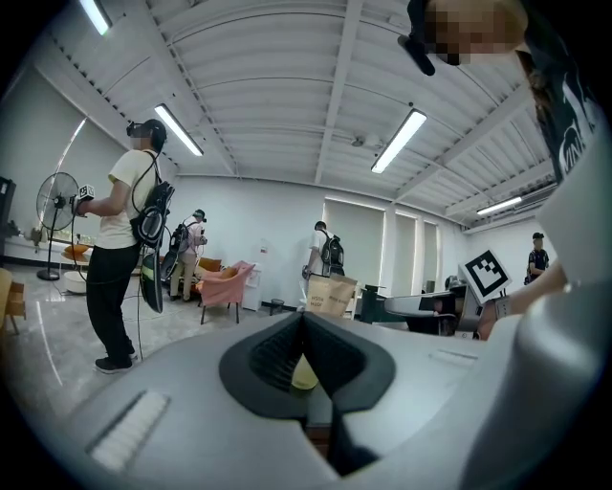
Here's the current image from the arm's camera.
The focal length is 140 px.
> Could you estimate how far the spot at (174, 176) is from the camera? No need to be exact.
About 3.0 m
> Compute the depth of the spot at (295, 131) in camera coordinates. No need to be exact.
About 1.9 m
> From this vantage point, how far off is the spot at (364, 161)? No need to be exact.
About 2.3 m
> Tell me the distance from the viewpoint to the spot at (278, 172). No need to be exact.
About 3.0 m
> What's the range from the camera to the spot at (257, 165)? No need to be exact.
About 2.9 m
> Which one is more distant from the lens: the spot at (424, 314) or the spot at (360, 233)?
The spot at (360, 233)
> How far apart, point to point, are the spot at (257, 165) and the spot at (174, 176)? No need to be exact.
About 2.5 m
